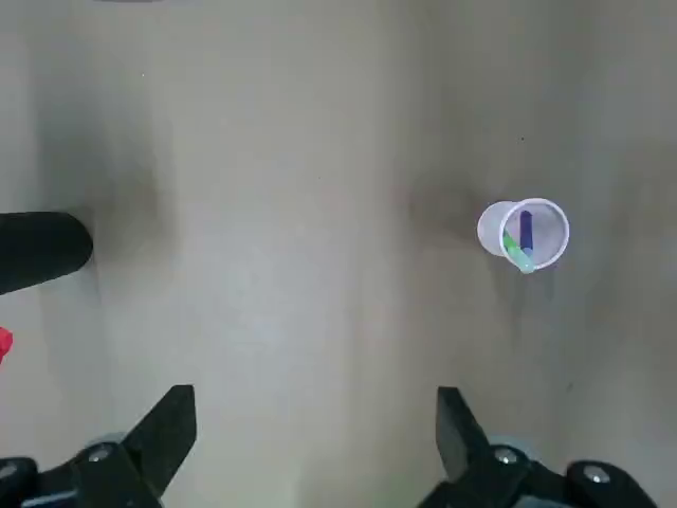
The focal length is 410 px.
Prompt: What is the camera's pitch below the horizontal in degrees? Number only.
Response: 82

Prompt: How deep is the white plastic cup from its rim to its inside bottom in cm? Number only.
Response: 8.5

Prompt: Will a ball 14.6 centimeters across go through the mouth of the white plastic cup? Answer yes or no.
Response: No

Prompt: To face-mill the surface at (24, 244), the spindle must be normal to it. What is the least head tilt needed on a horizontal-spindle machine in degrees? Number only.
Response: 3

